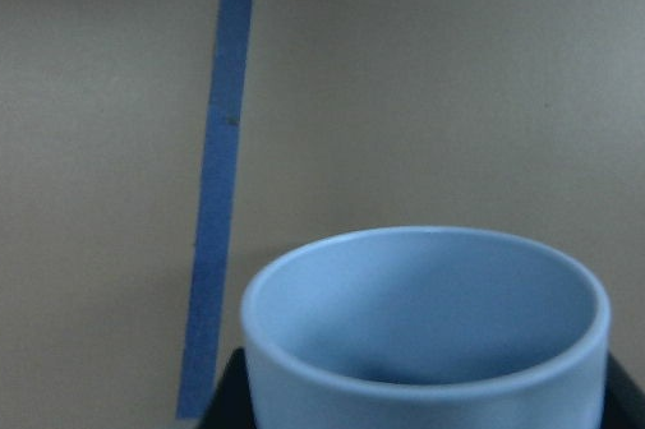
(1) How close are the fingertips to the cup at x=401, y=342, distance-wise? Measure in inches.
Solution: Estimated at 0.3 in.
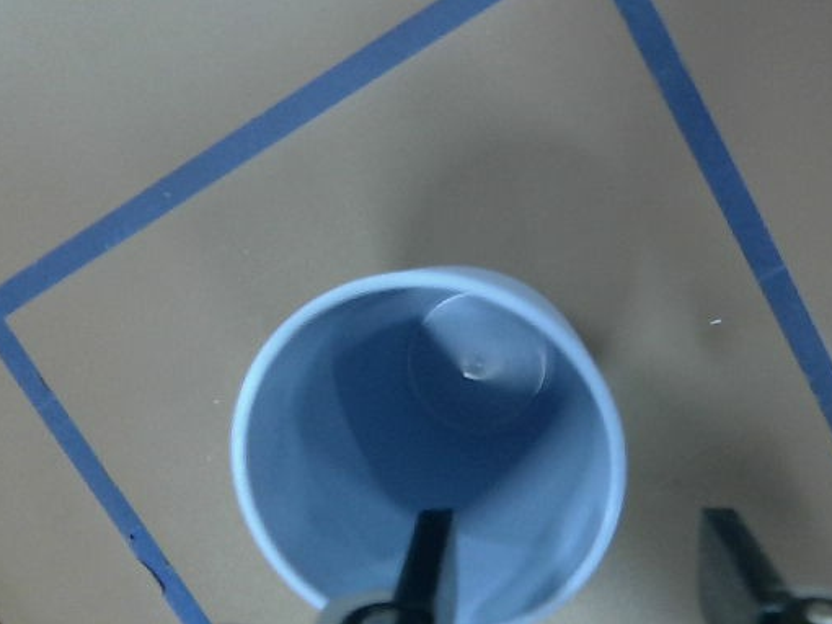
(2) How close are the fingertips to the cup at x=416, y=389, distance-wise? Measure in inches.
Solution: Estimated at 3.9 in.
